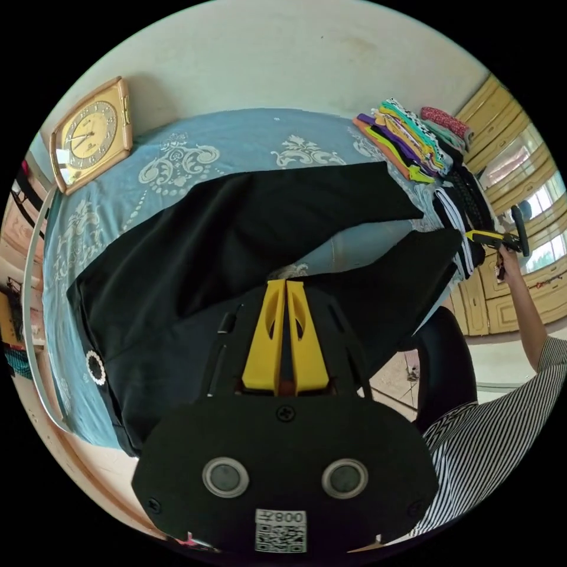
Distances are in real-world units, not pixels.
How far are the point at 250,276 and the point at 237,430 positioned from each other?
295mm

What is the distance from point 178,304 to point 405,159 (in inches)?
41.72

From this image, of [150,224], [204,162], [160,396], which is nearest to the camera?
[160,396]

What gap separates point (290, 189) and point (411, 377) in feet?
5.427

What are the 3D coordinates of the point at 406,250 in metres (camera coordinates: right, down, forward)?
(0.384, -0.117, 0.435)

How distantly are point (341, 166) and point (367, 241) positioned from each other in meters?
0.307

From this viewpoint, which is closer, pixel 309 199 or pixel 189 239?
pixel 189 239

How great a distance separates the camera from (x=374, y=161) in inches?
22.28

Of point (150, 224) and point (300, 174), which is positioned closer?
point (150, 224)

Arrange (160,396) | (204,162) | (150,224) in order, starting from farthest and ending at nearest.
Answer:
(204,162) → (150,224) → (160,396)

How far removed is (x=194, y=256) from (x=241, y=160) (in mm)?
343

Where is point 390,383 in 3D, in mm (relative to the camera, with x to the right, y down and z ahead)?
(863, 780, 1057)

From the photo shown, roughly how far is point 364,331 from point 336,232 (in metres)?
0.254

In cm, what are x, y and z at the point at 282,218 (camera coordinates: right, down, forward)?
(-0.6, -16.4, 37.6)

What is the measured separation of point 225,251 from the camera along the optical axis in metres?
0.326

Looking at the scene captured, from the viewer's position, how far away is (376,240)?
43.1 cm

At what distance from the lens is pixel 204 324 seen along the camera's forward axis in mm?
261

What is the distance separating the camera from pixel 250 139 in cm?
43.8

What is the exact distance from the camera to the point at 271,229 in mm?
364

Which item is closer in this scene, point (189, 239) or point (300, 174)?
point (189, 239)

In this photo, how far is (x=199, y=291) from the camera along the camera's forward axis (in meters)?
0.284

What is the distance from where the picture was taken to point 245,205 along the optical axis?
1.192ft

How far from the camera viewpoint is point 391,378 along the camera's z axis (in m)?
1.067
